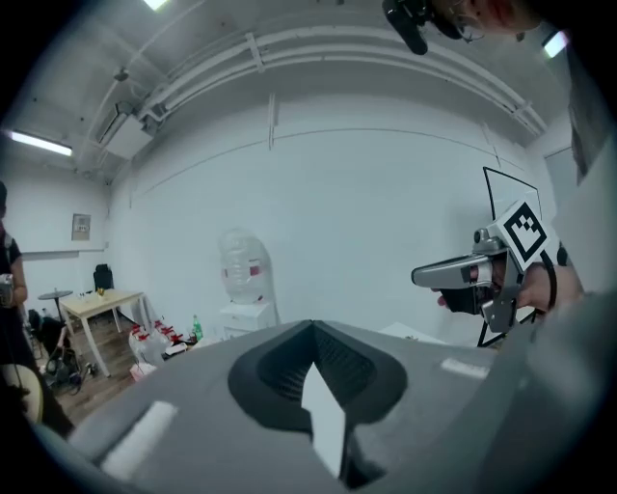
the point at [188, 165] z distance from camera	117.4 cm
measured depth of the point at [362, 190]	97.1 cm
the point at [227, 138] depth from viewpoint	110.6 cm
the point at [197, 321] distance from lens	95.0 cm
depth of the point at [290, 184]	103.4 cm
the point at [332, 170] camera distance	99.4 cm
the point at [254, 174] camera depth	107.1 cm
